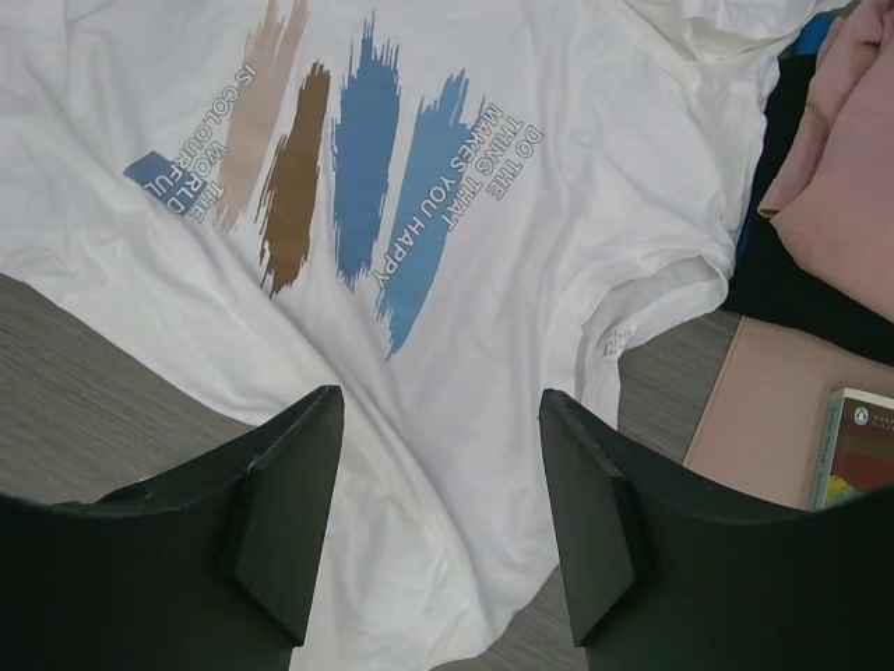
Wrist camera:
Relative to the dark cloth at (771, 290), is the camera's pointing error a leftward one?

Yes

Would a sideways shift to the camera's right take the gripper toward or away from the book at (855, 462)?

Toward

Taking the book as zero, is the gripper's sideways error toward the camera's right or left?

Left

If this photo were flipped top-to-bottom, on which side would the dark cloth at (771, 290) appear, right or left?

Right

